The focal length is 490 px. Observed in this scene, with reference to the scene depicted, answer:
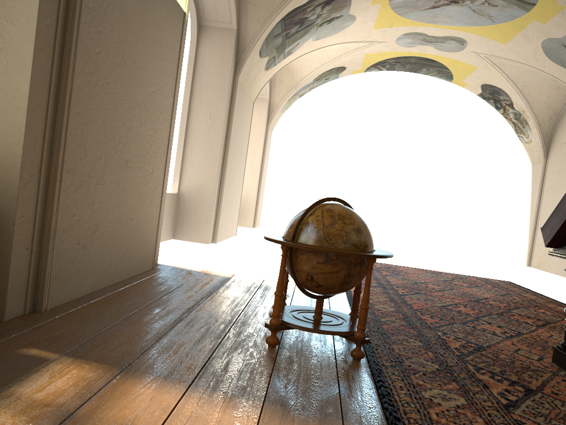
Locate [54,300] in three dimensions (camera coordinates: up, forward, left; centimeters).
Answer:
(-76, 481, 224)

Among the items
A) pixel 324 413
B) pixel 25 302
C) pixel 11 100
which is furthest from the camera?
pixel 25 302

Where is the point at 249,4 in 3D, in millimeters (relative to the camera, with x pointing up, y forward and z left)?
(5147, 11577, 803)

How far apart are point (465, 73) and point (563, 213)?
53.1 feet

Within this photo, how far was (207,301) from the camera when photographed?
5967 mm

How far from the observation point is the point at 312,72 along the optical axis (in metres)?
18.9

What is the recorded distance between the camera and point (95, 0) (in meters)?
4.80

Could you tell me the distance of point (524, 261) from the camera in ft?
65.2

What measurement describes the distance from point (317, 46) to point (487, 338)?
12.4m

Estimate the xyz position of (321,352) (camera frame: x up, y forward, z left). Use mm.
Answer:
(-1203, 4545, -356)

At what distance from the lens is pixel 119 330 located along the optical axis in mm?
4362

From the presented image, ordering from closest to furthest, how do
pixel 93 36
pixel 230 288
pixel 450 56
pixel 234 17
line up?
pixel 93 36 < pixel 230 288 < pixel 234 17 < pixel 450 56

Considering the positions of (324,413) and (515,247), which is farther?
(515,247)

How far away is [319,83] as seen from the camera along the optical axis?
21.0 m

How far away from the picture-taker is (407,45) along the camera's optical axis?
17727mm

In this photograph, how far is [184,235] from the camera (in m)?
12.1

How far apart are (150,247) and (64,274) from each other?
2539mm

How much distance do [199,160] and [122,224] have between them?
5941mm

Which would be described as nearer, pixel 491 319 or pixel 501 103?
pixel 491 319

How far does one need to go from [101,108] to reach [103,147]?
0.43 meters

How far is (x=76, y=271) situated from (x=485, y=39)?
15.2 meters

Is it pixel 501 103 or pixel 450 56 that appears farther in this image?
pixel 501 103

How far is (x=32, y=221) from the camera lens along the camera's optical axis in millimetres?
4408
